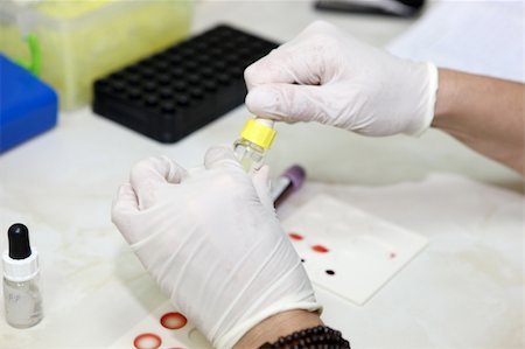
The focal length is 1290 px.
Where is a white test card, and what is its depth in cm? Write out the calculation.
Location: (349, 248)
Opposite edges: (282, 224), (404, 265)
Span in pixels = sqrt((404 - 282)^2 + (265 - 224)^2) = 129 px
True span ≈ 10.4 cm
Depth = focal length * true span / span in pixels = 1290 * 10.4 / 129 = 104.0 cm
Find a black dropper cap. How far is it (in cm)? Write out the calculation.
Location: (19, 242)
Opposite edges: (16, 223), (21, 258)
Span in pixels = sqrt((21 - 16)^2 + (258 - 223)^2) = 35 px
True span ≈ 2.5 cm
Depth = focal length * true span / span in pixels = 1290 * 2.5 / 35 = 92.1 cm
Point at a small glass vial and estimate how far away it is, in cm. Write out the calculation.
Location: (254, 144)
Opposite edges: (245, 169), (263, 119)
Span in pixels = sqrt((263 - 245)^2 + (169 - 119)^2) = 53 px
True span ≈ 3.9 cm
Depth = focal length * true span / span in pixels = 1290 * 3.9 / 53 = 94.9 cm
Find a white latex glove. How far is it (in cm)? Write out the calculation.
Location: (342, 84)
Opposite edges: (244, 72), (435, 96)
Span in pixels = sqrt((435 - 244)^2 + (96 - 72)^2) = 193 px
True span ≈ 15.0 cm
Depth = focal length * true span / span in pixels = 1290 * 15.0 / 193 = 100.3 cm
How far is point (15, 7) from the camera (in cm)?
116.9
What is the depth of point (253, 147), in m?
0.955
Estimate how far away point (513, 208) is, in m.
1.127
